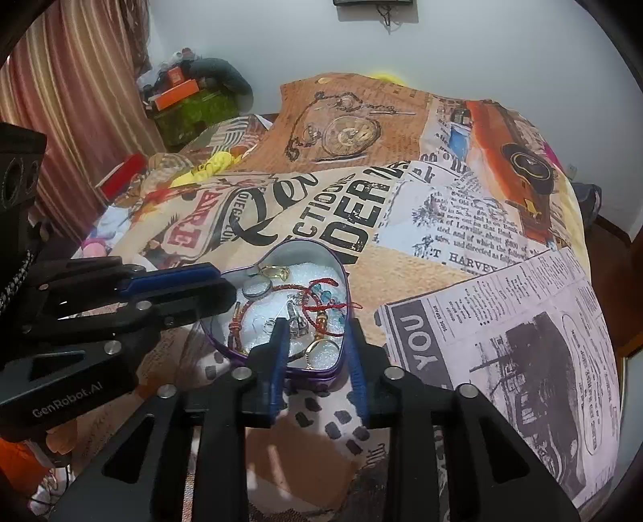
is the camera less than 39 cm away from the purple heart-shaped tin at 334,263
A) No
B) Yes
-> B
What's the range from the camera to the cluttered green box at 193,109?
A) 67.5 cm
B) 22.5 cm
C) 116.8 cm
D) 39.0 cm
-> C
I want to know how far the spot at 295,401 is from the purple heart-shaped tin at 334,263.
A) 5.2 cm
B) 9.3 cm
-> B
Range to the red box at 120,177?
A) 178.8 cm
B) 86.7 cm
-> B
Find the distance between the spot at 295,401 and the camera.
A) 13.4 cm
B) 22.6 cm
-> A
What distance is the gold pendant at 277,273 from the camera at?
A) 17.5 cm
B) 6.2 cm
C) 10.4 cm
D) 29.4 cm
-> A
